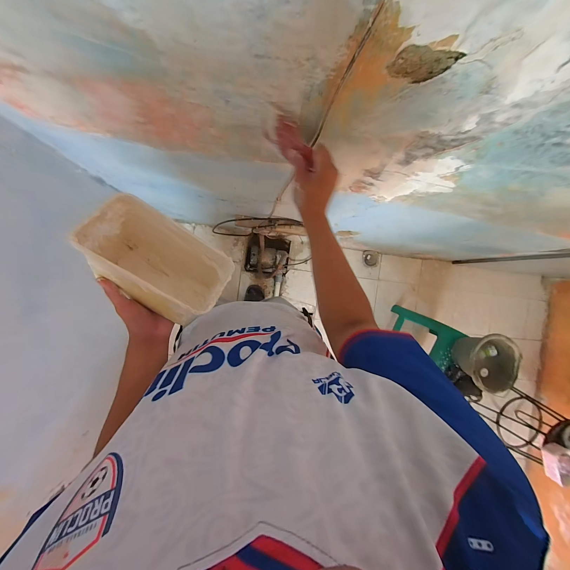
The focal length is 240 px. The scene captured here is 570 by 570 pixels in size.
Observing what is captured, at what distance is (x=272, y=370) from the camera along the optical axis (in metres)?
0.274

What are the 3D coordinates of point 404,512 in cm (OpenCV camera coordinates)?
(7.9, 15.1, 16.1)

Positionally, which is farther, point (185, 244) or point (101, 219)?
point (185, 244)

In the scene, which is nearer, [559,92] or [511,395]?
[559,92]

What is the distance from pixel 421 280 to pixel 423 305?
0.172m

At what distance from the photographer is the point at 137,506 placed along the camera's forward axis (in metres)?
0.175

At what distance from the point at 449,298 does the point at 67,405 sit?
2.128 metres

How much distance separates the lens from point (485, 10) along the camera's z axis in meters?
0.223

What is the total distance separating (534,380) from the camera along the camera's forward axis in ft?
6.012

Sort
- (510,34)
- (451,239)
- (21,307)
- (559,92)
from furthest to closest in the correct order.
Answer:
(451,239)
(21,307)
(559,92)
(510,34)

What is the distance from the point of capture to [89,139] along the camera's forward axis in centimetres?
57.7

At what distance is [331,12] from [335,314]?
1.307 ft

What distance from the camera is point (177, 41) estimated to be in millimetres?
301

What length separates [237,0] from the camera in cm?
24.6

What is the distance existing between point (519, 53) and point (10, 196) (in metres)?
0.944

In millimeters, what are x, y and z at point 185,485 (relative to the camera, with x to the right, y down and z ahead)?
(-72, 145, 176)

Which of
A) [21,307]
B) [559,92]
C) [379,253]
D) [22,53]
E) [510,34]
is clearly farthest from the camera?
[379,253]

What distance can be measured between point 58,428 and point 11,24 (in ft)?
3.322

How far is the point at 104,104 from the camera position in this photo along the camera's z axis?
432 millimetres

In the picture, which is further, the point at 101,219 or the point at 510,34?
the point at 101,219

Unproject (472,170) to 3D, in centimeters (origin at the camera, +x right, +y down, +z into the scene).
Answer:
(39.0, -23.8, 50.7)

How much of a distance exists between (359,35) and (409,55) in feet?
0.213

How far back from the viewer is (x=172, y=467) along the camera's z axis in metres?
0.190
